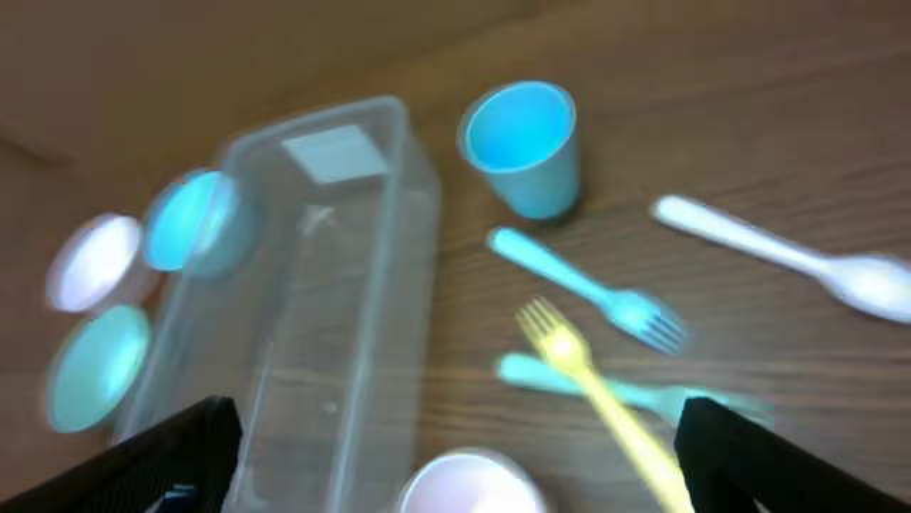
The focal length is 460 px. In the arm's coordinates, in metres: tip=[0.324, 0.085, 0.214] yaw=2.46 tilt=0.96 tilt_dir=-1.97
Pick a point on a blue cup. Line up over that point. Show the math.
Blue cup: pixel (517, 130)
Going straight down, the gripper lands at: (587, 471)
Offset right in the picture ≈ -0.016 m
Offset up in the picture ≈ 0.228 m
Picture right, in the arm's axes = (cos(yaw), sin(yaw)) = (cos(2.46), sin(2.46)) = (-0.777, 0.630)
Picture up, in the arm's axes = (-sin(yaw), cos(yaw)) = (-0.630, -0.777)
Move = offset right × picture right + offset up × picture up = -0.016 × (-0.777, 0.630) + 0.228 × (-0.630, -0.777) = (-0.131, -0.187) m
Goal = tip + move = (0.324, 0.085) + (-0.131, -0.187) = (0.193, -0.102) m
Distance to move = √((-0.131)² + (-0.187)²) = 0.228 m
Already lined up (within 0.02 m)? 0.228 ≥ 0.02, so no
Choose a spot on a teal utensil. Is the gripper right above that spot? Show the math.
Teal utensil: pixel (523, 371)
Going straight down, the gripper lands at: (587, 471)
Offset right in the picture ≈ -0.035 m
Offset up in the picture ≈ 0.062 m
Picture right, in the arm's axes = (cos(yaw), sin(yaw)) = (cos(2.46), sin(2.46)) = (-0.777, 0.630)
Picture up, in the arm's axes = (-sin(yaw), cos(yaw)) = (-0.630, -0.777)
Move = offset right × picture right + offset up × picture up = -0.035 × (-0.777, 0.630) + 0.062 × (-0.630, -0.777) = (-0.012, -0.070) m
Goal = tip + move = (0.324, 0.085) + (-0.012, -0.070) = (0.312, 0.015) m
Distance to move = √((-0.012)² + (-0.070)²) = 0.071 m
Lined up (within 0.02 m)? 0.071 ≥ 0.02, so no
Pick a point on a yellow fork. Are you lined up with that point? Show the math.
Yellow fork: pixel (555, 337)
Going straight down, the gripper lands at: (587, 471)
Offset right in the picture ≈ -0.009 m
Offset up in the picture ≈ 0.081 m
Picture right, in the arm's axes = (cos(yaw), sin(yaw)) = (cos(2.46), sin(2.46)) = (-0.777, 0.630)
Picture up, in the arm's axes = (-sin(yaw), cos(yaw)) = (-0.630, -0.777)
Move = offset right × picture right + offset up × picture up = -0.009 × (-0.777, 0.630) + 0.081 × (-0.630, -0.777) = (-0.044, -0.069) m
Goal = tip + move = (0.324, 0.085) + (-0.044, -0.069) = (0.280, 0.016) m
Distance to move = √((-0.044)² + (-0.069)²) = 0.082 m
Lined up (within 0.02 m)? 0.082 ≥ 0.02, so no
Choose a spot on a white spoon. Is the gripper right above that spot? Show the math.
White spoon: pixel (869, 278)
Going straight down, the gripper lands at: (587, 471)
Offset right in the picture ≈ 0.167 m
Offset up in the picture ≈ 0.096 m
Picture right, in the arm's axes = (cos(yaw), sin(yaw)) = (cos(2.46), sin(2.46)) = (-0.777, 0.630)
Picture up, in the arm's axes = (-sin(yaw), cos(yaw)) = (-0.630, -0.777)
Move = offset right × picture right + offset up × picture up = 0.167 × (-0.777, 0.630) + 0.096 × (-0.630, -0.777) = (-0.190, 0.031) m
Goal = tip + move = (0.324, 0.085) + (-0.190, 0.031) = (0.134, 0.116) m
Distance to move = √((-0.190)² + 0.031²) = 0.193 m
Lined up (within 0.02 m)? 0.193 ≥ 0.02, so no
